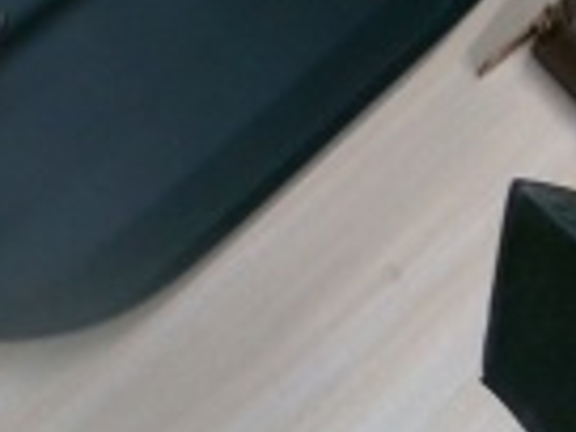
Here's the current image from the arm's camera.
Relative to the camera, the oval tray seen at [264, 86] sits at a depth of 31.5 cm.
The distance between the lens and the point at [438, 65] is 34.9 cm.
The point at [421, 379] is at a depth of 32.0 cm.
The image puts the point at [61, 14] at a depth of 28.5 cm.
From where the picture was taken, the point at [108, 180] is about 28.3 cm away.
